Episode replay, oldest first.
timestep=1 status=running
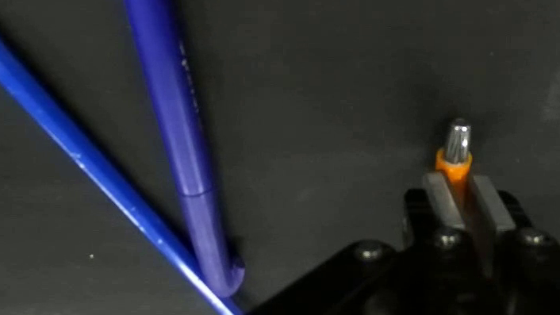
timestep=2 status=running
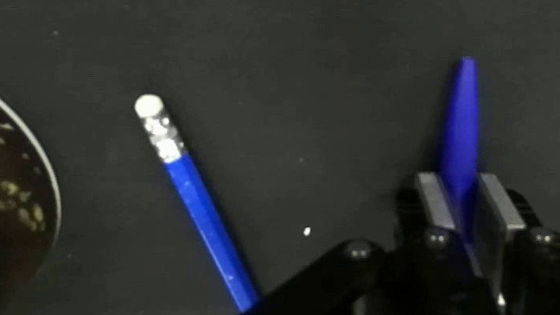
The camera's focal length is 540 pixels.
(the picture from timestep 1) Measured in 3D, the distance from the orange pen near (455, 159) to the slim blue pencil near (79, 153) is 0.110m.
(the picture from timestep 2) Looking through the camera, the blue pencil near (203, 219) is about 0.163m away.
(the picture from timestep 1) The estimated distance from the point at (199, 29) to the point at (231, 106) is 0.025m.
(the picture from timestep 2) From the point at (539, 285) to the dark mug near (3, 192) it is 0.124m.
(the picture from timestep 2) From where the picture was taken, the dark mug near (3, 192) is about 0.140m away.
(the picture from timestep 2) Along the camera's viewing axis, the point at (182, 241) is 0.171m out.
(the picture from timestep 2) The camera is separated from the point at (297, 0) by 0.138m.
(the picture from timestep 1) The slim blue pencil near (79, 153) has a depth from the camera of 0.165m.
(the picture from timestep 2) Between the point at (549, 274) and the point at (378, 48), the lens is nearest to the point at (549, 274).
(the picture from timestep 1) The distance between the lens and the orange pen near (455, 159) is 0.157m.
